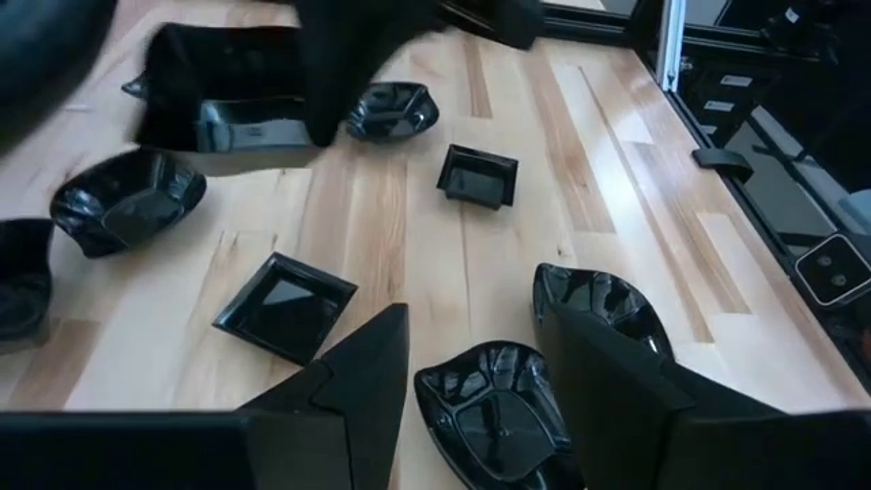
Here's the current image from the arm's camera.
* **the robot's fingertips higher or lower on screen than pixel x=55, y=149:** lower
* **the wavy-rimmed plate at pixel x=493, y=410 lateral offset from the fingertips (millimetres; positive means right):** 19
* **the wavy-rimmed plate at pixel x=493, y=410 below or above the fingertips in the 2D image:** below
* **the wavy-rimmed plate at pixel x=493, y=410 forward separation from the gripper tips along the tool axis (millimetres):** 97
